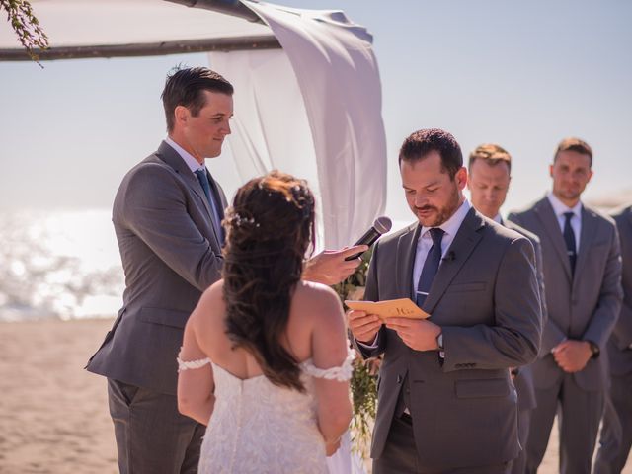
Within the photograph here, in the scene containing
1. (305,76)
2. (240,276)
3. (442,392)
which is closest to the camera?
(240,276)

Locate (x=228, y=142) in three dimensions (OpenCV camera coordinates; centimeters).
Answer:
(-52, -56, 508)

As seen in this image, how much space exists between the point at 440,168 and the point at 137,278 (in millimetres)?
1382

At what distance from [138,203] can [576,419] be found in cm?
332

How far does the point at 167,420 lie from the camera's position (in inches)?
141

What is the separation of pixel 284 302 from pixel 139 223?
1.27 m

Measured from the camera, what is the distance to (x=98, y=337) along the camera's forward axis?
18.0 metres

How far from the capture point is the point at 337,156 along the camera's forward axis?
4.47 metres

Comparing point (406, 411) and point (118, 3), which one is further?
point (118, 3)

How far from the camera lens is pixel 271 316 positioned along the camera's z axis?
8.07 feet

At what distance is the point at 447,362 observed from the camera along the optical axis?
123 inches

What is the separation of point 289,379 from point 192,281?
111 centimetres

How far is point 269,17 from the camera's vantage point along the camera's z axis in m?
4.28

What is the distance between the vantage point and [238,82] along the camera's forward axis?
200 inches

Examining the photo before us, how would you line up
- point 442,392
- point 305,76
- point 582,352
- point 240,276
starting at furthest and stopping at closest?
point 582,352 > point 305,76 > point 442,392 > point 240,276

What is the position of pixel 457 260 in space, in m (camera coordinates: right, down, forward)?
(0.53, 0.09, 3.22)

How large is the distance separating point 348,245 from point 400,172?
1249 mm

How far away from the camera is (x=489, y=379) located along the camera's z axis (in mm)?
3234

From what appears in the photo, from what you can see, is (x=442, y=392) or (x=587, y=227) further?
(x=587, y=227)

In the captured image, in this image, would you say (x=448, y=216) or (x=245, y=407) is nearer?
(x=245, y=407)

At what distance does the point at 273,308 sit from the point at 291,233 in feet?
0.75

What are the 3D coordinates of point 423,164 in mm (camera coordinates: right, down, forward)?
(405, -274, 3232)

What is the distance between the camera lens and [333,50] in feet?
14.6
